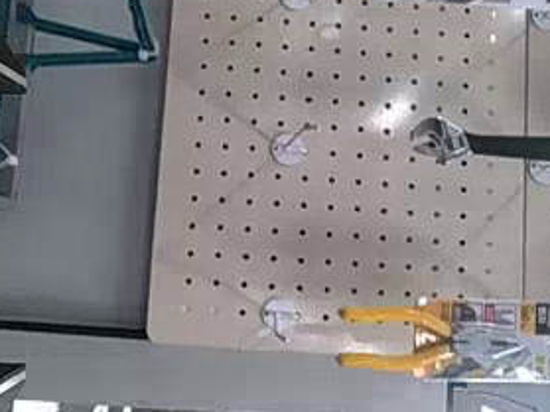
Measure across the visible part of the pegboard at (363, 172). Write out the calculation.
Real size ≈ 39.5 cm
Endpoints: (160, 162), (522, 181)
Apparent size = sqrt((522 - 160)^2 + (181 - 162)^2) = 362 px
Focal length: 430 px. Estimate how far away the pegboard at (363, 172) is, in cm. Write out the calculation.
Depth = focal length * real size / apparent size = 430 * 39.5 / 362 = 46.9 cm
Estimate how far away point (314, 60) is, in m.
0.466
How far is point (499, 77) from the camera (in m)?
0.471
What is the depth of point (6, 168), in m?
0.359
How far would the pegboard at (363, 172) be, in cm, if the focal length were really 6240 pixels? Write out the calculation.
Depth = focal length * real size / apparent size = 6240 * 39.5 / 362 = 680.9 cm
